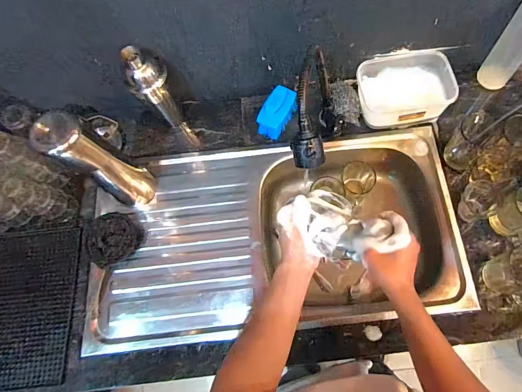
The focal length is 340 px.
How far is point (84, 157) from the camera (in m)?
0.592
